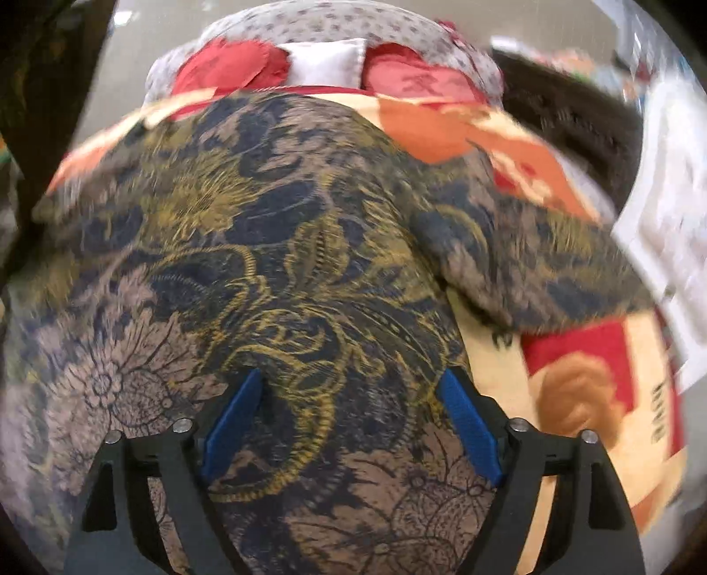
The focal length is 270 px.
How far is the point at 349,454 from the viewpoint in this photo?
8.8 centimetres

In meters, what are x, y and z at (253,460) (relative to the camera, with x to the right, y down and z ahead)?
(-0.038, 0.061, 0.083)

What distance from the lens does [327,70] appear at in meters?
0.546

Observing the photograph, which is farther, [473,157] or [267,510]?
[473,157]

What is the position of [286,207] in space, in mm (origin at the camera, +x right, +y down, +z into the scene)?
(-44, -57, 163)

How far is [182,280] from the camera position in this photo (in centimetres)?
13.0

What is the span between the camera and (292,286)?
131mm

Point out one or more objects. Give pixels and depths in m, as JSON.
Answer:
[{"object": "patterned garment", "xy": [283, 247], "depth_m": 0.146}]

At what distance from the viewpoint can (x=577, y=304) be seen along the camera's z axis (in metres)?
0.174

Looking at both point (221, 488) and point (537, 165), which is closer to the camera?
point (221, 488)

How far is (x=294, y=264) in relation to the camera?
0.458 ft

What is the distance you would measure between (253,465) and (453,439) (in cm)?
8.0

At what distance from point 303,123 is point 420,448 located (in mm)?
238

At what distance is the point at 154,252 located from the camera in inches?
5.65

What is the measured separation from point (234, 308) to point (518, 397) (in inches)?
6.23

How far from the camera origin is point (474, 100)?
0.592 metres

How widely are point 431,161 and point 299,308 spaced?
18.6 centimetres
